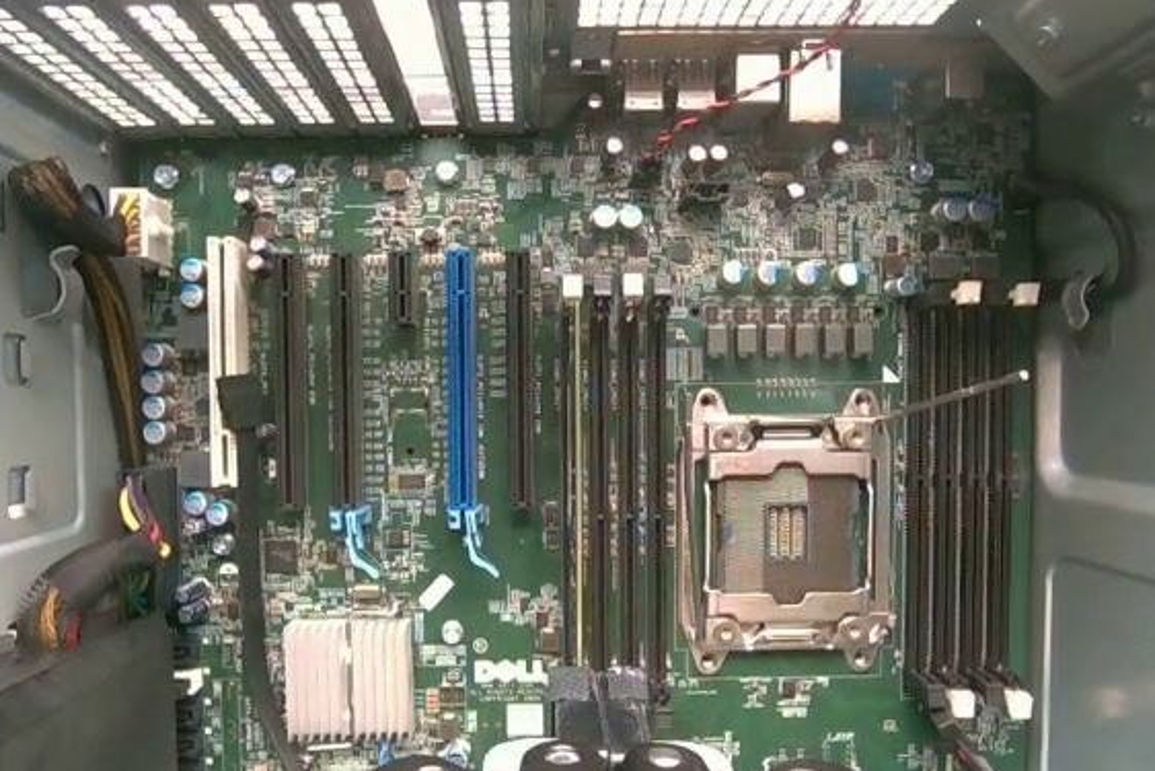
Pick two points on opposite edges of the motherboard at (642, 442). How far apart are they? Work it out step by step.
True size ≈ 32.0 cm
Edges: (151, 444), (1031, 441)
Apparent size = sqrt((1031 - 151)^2 + (444 - 441)^2) = 880 px
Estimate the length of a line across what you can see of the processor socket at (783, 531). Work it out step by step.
True size ≈ 8.4 cm
Edges: (782, 415), (785, 649)
Apparent size = sqrt((785 - 782)^2 + (649 - 415)^2) = 234 px
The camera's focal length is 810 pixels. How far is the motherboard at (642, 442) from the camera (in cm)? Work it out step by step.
Distance = focal length * true size / apparent size = 810 * 32.0 / 880 = 29.5 cm
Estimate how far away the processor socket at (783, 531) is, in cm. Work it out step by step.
Distance = focal length * true size / apparent size = 810 * 8.4 / 234 = 29.1 cm
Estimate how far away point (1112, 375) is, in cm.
26.1
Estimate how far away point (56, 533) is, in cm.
25.0
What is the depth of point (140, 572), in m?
0.241
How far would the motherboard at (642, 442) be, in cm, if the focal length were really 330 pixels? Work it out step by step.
Distance = focal length * true size / apparent size = 330 * 32.0 / 880 = 12.0 cm
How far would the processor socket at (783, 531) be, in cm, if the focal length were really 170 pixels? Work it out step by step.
Distance = focal length * true size / apparent size = 170 * 8.4 / 234 = 6.1 cm
